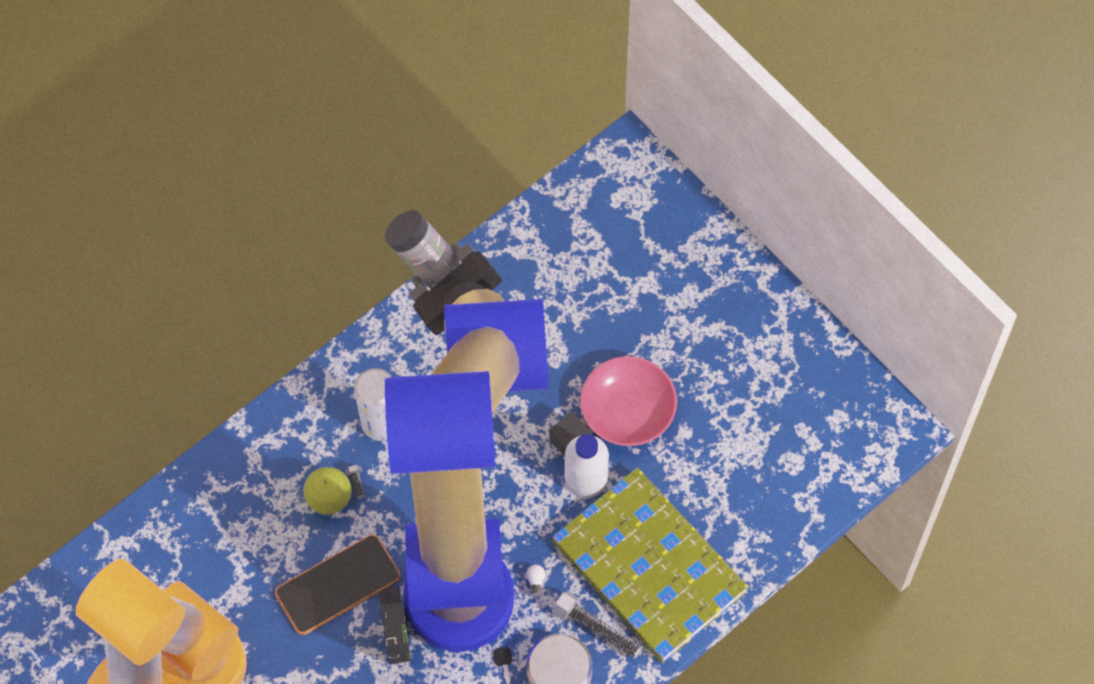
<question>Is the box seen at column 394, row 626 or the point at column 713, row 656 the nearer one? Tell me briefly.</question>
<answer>The nearer one is the box seen at column 394, row 626.</answer>
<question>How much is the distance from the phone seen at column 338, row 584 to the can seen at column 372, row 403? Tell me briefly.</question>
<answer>Just about 0.25 metres.</answer>
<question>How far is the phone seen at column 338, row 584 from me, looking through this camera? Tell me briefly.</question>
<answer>Around 3.35 metres.</answer>
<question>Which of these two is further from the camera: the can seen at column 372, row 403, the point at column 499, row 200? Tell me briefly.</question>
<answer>My answer is the point at column 499, row 200.</answer>
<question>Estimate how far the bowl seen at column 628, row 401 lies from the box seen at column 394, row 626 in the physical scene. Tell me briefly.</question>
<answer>My estimate is 0.47 metres.</answer>
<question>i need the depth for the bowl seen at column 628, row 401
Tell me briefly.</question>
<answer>That's 3.46 metres.</answer>
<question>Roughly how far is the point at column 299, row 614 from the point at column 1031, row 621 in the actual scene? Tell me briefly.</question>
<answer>Roughly 1.29 metres in a straight line.</answer>
